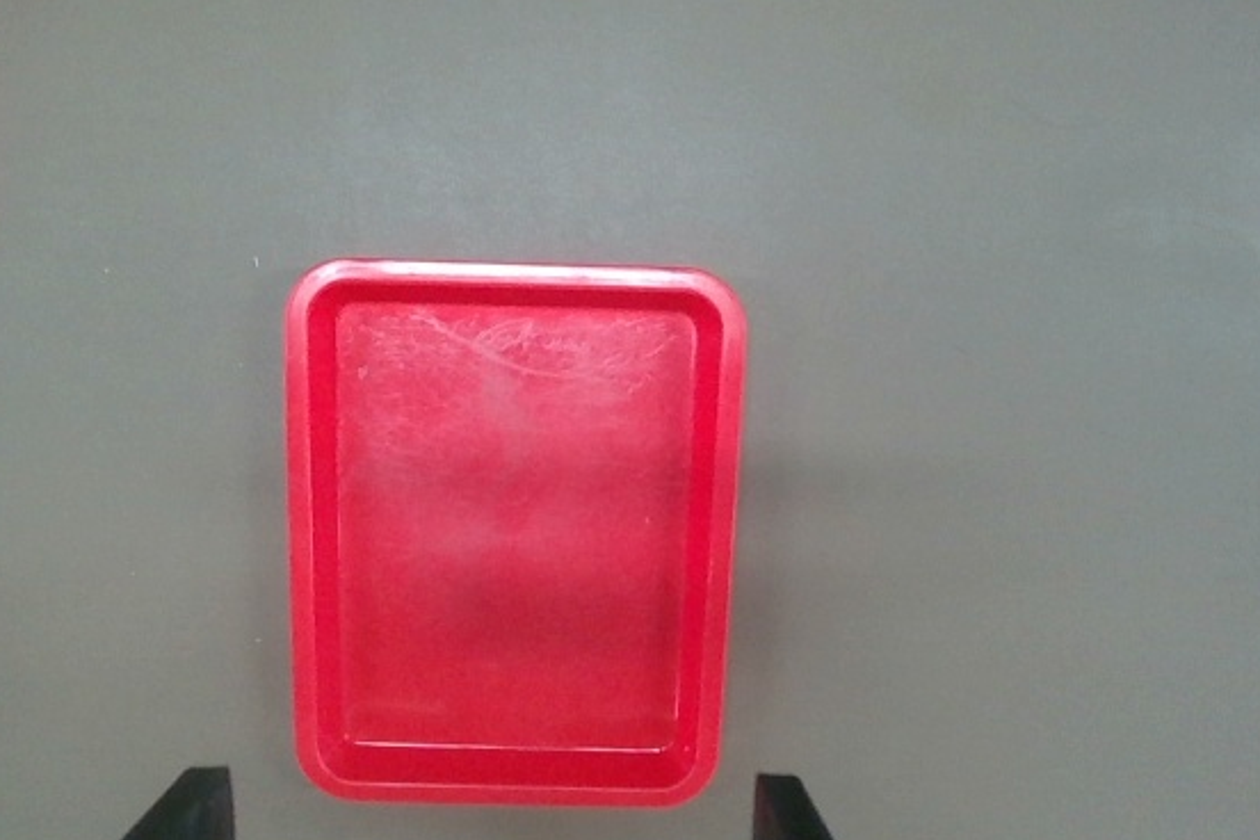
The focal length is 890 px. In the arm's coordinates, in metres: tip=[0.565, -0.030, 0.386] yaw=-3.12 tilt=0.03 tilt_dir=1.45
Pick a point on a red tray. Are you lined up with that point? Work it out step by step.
Red tray: pixel (311, 537)
Spot straight below the gripper: (539, 479)
Gap right in the image: about -0.136 m
Gap up in the image: about -0.029 m
Image right, in the arm's axes = (cos(yaw), sin(yaw)) = (cos(-3.12), sin(-3.12)) = (-1.000, -0.022)
Image up, in the arm's axes = (-sin(yaw), cos(yaw)) = (0.022, -1.000)
Move = gap right * image right + gap up * image up = -0.136 * (-1.000, -0.022) + (-0.029) * (0.022, -1.000) = (0.135, 0.032) m
Target = tip + move = (0.565, -0.030) + (0.135, 0.032) = (0.700, 0.002) m
Distance to move = sqrt(0.135^2 + 0.032^2) = 0.139 m
Lined up (within 0.02 m)? 0.139 >= 0.02, so no
